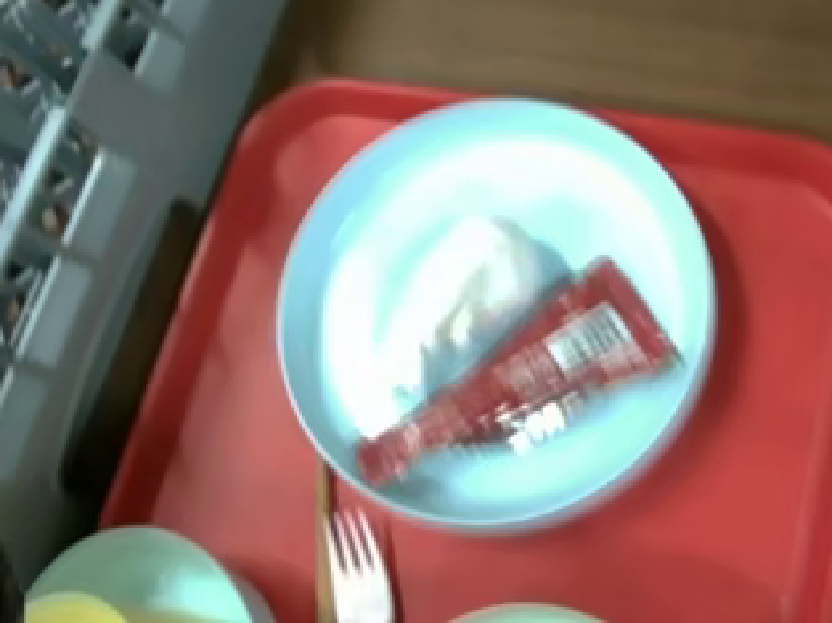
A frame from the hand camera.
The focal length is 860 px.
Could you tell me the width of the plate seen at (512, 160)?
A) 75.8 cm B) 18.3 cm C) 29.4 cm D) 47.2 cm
B
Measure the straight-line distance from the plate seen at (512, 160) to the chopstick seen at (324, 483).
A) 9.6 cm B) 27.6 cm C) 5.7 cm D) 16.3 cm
D
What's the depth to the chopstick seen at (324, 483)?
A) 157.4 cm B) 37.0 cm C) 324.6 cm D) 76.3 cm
B
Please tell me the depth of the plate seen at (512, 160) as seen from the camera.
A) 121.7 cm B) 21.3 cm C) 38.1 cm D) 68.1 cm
C
